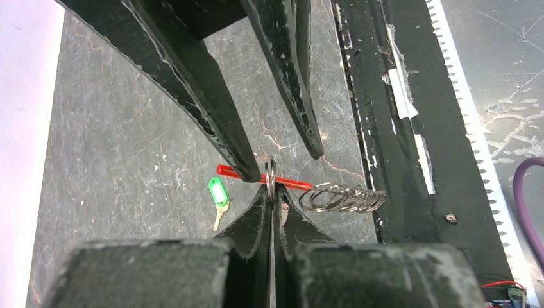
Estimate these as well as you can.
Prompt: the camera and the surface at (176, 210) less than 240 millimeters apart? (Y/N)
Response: N

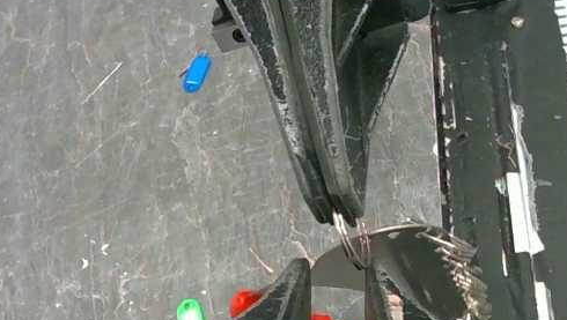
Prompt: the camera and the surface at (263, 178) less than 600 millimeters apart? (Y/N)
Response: Y

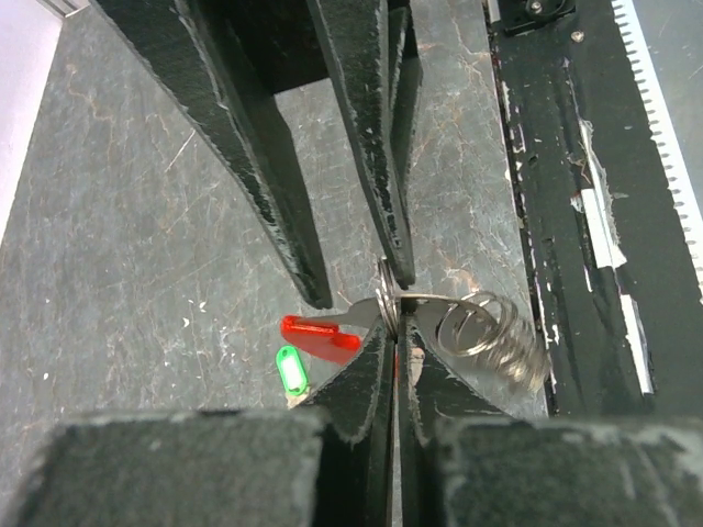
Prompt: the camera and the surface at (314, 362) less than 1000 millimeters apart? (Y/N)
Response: Y

